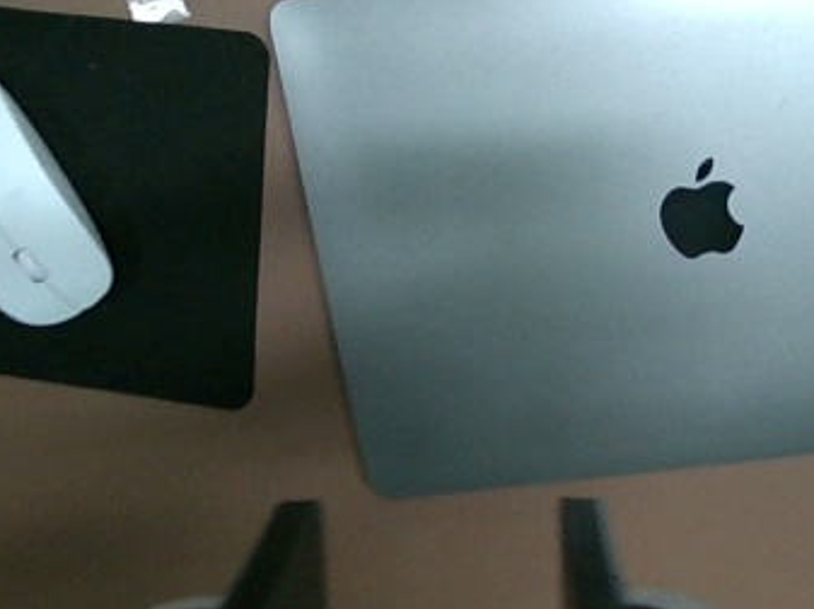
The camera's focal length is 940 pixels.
Camera frame vertical offset sign from the gripper axis for the dark apple logo at x=701, y=211 ... up
the dark apple logo at x=701, y=211 horizontal offset from tool tip ... 88 millimeters to the right
the dark apple logo at x=701, y=211 along-axis offset from the fingertips ... 203 millimeters
